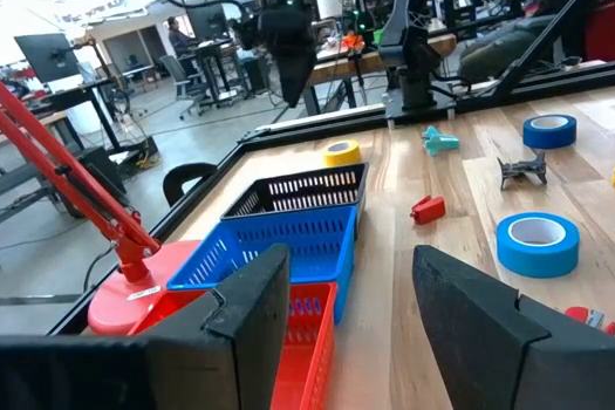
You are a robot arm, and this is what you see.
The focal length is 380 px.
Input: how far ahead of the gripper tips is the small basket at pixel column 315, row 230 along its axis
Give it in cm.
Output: Approx. 26.1 cm.
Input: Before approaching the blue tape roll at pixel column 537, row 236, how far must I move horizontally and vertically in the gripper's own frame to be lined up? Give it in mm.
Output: Right by 178 mm; down by 84 mm.
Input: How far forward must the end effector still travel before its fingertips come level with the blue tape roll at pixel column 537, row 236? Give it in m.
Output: Approx. 0.204 m.
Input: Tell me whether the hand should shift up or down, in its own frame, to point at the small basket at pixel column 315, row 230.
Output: Down.
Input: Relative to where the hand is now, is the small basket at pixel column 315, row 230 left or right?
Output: Left.
